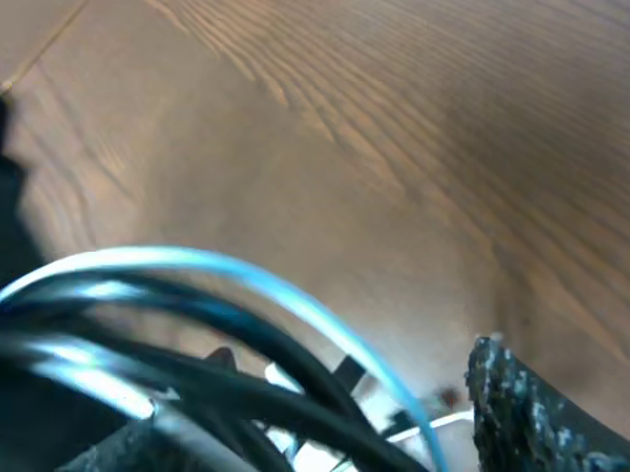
What's the extra depth of the point at (54, 218) beyond the point at (298, 428)? (in mm) Roughly is fine.
443mm
What's the extra depth of the point at (264, 92) beyond the point at (523, 144)? (in mm) Roughly is fine.
145mm
What's the extra depth of the point at (240, 172) beyond the point at (624, 59)? (in mm) Roughly is fine.
134mm
What is the distance between the point at (54, 218) and the point at (335, 258), measured point to point? (in mm) Roughly is fine.
391mm
Estimate the distance from the camera to the point at (335, 258). (in mm) Roughly is fine.
338mm
Distance from the point at (523, 144) to the point at (624, 59)? (in mm) Roughly is fine.
91mm
